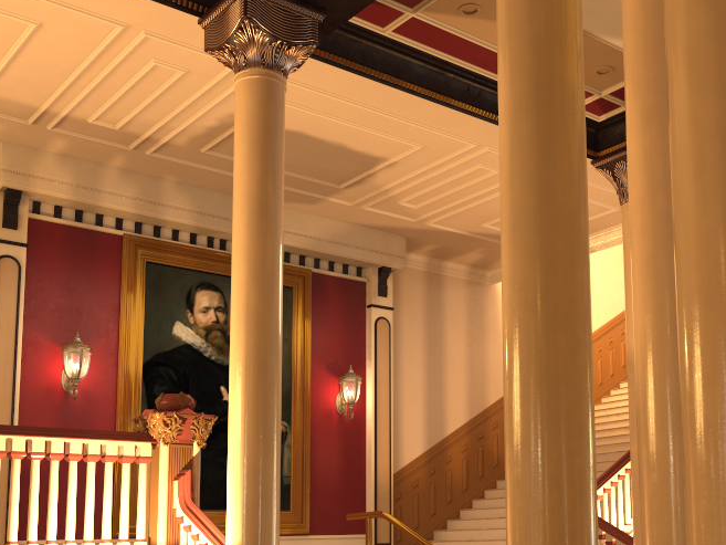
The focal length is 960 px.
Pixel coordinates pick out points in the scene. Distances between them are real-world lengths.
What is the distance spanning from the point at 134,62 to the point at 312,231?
162 inches

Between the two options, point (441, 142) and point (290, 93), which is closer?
point (290, 93)

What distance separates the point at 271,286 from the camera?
663 centimetres

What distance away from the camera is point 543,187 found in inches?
146

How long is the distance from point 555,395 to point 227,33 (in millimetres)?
4434

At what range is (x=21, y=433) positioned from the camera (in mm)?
6769

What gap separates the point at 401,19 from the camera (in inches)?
311

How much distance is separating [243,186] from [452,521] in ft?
26.8

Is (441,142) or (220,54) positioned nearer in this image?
(220,54)

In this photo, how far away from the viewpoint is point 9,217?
10677mm

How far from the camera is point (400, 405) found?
13.6 m

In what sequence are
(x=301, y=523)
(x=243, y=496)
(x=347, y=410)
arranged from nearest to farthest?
(x=243, y=496) → (x=301, y=523) → (x=347, y=410)

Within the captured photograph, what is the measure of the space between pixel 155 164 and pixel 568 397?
27.5 ft

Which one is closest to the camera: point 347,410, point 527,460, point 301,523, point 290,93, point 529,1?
point 527,460

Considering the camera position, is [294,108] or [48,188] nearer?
[294,108]

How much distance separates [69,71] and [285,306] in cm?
439

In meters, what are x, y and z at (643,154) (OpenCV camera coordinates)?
(1.26, -0.53, 4.34)

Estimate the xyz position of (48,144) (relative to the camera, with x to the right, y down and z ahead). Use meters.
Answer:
(-3.26, -1.28, 10.63)

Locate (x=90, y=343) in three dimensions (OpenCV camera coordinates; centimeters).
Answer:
(-300, 81, 1096)

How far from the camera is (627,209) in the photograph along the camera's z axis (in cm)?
948

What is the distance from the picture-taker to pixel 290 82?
9.18 m

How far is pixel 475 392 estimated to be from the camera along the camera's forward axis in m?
14.5

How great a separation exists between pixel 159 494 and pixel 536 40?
185 inches
